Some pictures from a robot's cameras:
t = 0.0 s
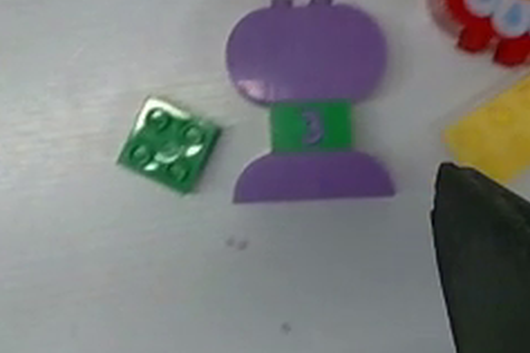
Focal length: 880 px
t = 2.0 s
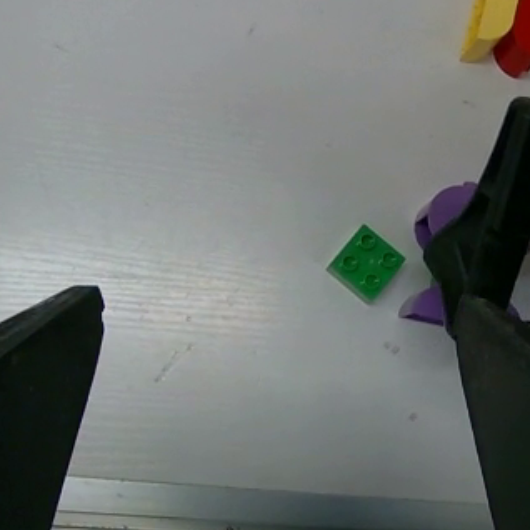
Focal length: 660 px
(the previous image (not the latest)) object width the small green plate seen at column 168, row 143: 0.033 meters
